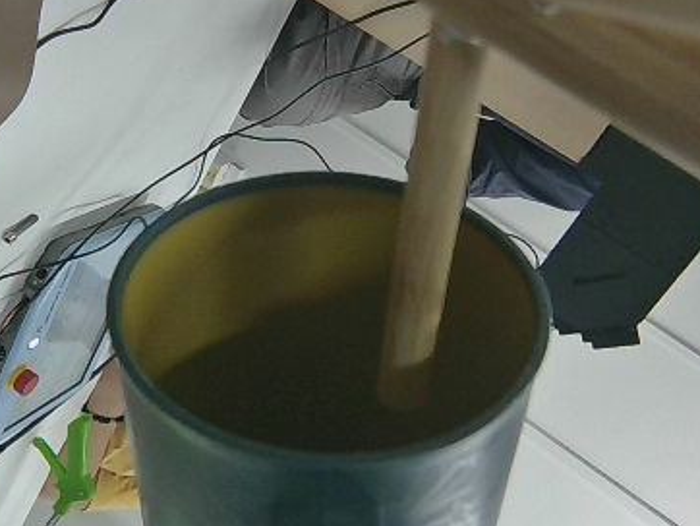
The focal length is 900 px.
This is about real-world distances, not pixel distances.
the spot at (188,465)–the spot at (664,457) distance: 2470 mm
the spot at (188,465) distance from lens: 148 mm
the spot at (70,254) vs the spot at (316,416) nearer camera: the spot at (316,416)
range to the spot at (650,399): 2401 mm
d_depth(the spot at (664,457), the spot at (248,49)): 1342 mm
the spot at (14,381) / the spot at (650,399) distance: 1842 mm
the spot at (14,381) depth from viewpoint: 959 mm
